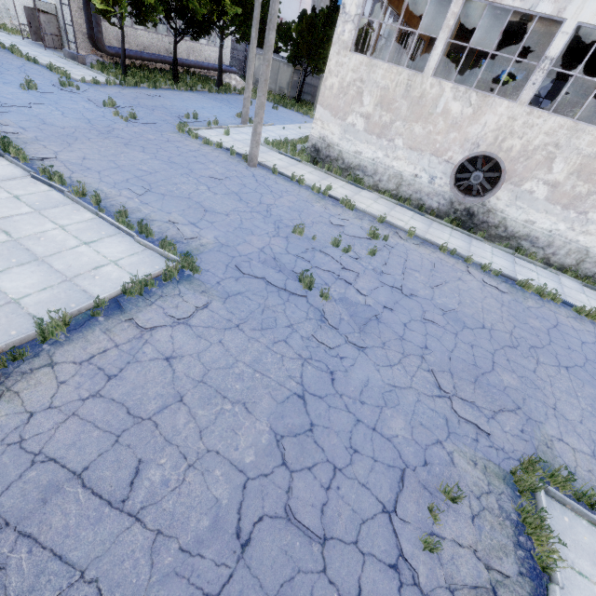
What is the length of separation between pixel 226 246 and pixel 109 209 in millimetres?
3640

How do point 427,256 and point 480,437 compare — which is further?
point 427,256

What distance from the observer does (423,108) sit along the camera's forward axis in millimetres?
13914

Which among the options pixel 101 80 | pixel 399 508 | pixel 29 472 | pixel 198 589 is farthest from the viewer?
pixel 101 80

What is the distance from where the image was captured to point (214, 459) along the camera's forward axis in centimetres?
450

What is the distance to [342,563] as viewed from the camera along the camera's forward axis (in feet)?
12.9

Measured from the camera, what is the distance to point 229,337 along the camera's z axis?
6332 millimetres

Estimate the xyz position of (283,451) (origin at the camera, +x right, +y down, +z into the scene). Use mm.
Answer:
(-234, 2486, 4836)

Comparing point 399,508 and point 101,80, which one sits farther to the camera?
point 101,80

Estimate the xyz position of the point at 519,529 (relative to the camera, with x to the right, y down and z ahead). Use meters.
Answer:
(3.57, 3.73, 4.80)

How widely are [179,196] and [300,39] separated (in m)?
29.7

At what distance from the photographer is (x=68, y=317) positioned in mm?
5492

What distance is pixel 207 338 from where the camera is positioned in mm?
6172

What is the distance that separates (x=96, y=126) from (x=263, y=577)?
58.0 feet

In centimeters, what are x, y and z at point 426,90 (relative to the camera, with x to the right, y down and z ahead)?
(586, -942, 1355)

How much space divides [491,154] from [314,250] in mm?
9576

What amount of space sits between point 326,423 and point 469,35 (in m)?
34.0

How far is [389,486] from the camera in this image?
482 cm

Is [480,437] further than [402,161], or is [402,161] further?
[402,161]

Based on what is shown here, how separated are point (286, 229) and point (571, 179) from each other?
12.3 m

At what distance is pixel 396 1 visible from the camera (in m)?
17.4

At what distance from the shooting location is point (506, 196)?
45.6ft

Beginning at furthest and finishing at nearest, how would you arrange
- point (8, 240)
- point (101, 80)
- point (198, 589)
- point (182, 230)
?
point (101, 80), point (182, 230), point (8, 240), point (198, 589)
